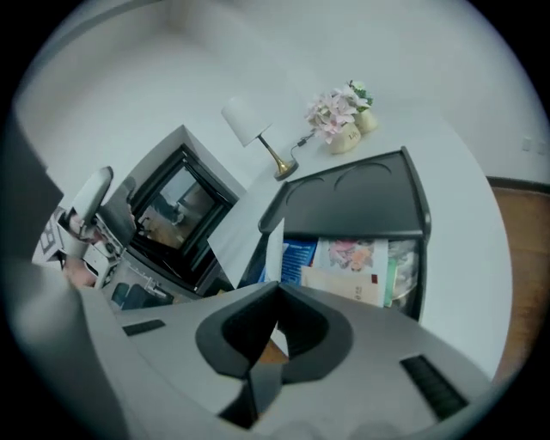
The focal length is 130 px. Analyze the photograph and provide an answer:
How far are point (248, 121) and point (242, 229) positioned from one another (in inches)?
15.89

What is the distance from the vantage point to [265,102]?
0.812m

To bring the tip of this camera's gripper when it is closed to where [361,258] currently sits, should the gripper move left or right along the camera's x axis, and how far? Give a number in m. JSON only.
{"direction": "right", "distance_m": 0.099}

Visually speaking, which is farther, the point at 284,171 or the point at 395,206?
the point at 284,171

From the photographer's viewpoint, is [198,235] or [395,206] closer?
[395,206]

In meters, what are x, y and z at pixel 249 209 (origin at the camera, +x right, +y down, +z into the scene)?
(-0.125, -0.039, 0.584)

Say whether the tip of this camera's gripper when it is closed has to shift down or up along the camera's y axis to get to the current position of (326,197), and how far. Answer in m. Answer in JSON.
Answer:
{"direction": "up", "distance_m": 0.084}

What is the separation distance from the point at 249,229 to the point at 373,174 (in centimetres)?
39.1

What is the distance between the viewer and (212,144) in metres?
0.715

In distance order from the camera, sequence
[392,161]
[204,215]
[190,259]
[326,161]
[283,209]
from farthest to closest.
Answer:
[204,215], [190,259], [326,161], [283,209], [392,161]

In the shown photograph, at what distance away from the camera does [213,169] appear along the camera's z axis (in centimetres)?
91.5

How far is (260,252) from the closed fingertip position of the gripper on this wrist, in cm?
13.1

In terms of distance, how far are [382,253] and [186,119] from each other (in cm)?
105.7

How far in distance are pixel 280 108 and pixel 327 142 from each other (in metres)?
0.759

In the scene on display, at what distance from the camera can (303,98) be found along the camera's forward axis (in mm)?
655

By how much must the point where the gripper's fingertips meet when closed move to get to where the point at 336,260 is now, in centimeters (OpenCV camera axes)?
(7.9, -0.1, 3.8)

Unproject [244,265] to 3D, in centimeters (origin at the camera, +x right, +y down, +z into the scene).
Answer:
(-8.6, 12.6, 32.8)

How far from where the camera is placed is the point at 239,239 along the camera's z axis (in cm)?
45.1

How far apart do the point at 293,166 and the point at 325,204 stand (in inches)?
16.16

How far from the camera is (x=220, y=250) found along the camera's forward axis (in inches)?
19.68

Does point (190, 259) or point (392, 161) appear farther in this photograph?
point (190, 259)

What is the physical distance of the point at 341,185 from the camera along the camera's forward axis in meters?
0.182

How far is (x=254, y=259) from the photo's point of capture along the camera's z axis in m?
0.229

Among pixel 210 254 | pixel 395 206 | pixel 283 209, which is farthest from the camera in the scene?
pixel 210 254

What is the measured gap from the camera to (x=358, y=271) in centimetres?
11.8

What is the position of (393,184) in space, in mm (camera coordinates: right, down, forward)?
(137, -40, 120)

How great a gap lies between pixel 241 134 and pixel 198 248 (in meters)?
1.512
